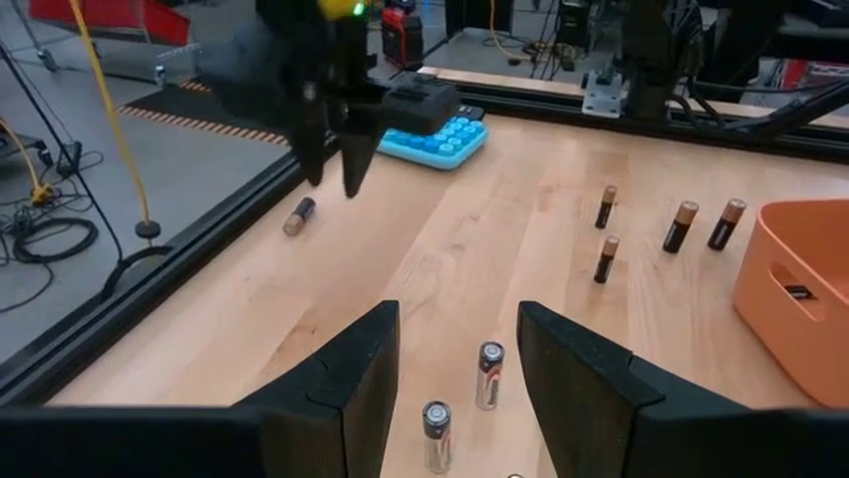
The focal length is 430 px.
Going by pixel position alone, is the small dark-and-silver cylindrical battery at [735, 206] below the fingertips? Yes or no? No.
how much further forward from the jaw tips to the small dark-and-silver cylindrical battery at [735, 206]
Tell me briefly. Roughly 10.3 inches ahead of the tips.
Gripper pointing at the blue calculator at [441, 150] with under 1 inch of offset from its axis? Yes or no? Yes
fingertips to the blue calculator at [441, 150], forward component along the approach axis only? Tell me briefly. 15.9 inches along the approach axis.
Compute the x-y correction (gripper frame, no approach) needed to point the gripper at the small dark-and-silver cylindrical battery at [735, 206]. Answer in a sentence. The gripper should go 10.1 inches to the right and 1.6 inches down.
